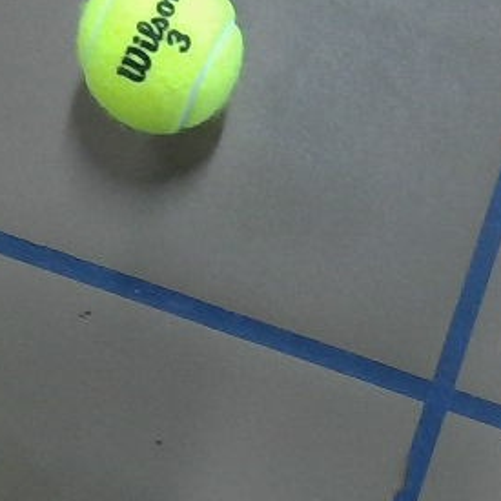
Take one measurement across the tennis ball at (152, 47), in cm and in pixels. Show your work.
Actual size ≈ 6.4 cm
Edges: (84, 71), (236, 20)
Size in the image = √((236 − 84)² + (71 − 20)²) = 160 px
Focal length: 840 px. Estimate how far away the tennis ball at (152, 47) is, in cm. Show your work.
Depth = focal length × actual size ÷ size in the image = 840 × 6.4 ÷ 160 = 33.6 cm
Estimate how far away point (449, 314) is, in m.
0.38
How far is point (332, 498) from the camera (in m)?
0.37
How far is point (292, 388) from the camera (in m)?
0.37
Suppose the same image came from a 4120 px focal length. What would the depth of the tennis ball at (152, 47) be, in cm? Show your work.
Depth = focal length × actual size ÷ size in the image = 4120 × 6.4 ÷ 160 = 164.8 cm
